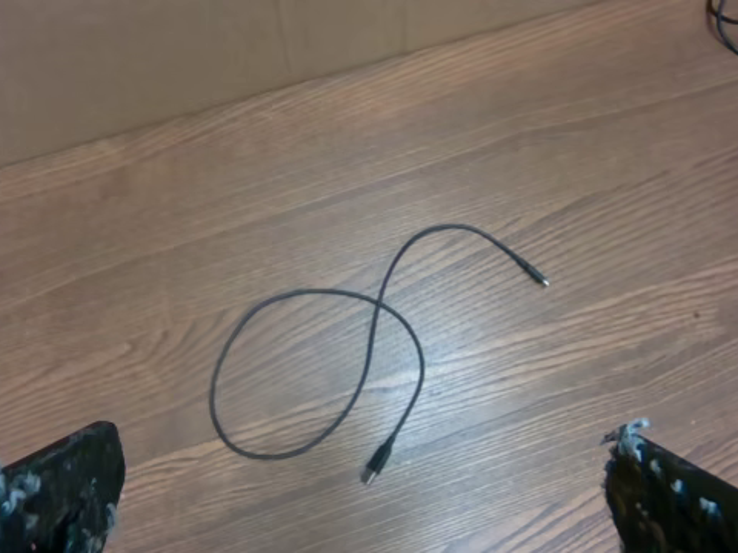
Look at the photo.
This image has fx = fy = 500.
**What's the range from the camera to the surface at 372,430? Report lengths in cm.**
49.2 centimetres or so.

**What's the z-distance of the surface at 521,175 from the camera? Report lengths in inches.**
It's about 22.9 inches away.

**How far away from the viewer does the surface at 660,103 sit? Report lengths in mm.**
613 millimetres, roughly.

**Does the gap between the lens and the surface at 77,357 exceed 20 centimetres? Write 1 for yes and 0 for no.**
1

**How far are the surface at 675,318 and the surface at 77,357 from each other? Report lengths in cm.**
Straight line: 63.0 centimetres.

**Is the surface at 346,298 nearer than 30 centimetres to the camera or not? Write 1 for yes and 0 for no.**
0

